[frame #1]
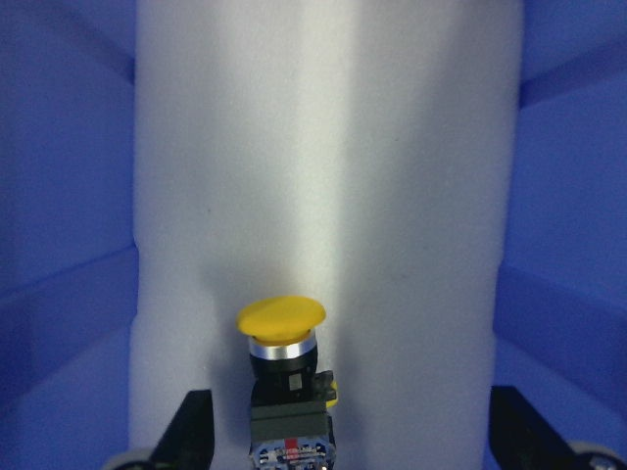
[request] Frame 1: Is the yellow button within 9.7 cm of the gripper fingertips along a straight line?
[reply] yes
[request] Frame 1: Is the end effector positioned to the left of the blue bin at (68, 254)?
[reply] no
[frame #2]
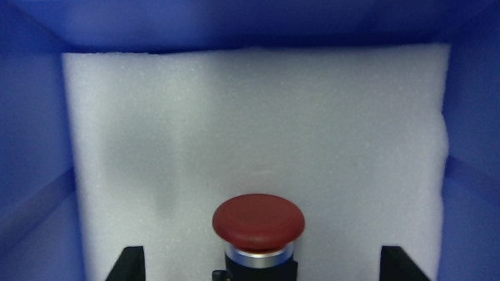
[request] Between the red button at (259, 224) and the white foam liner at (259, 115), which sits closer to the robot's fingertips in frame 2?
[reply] red button
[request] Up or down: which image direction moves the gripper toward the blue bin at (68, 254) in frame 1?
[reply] up
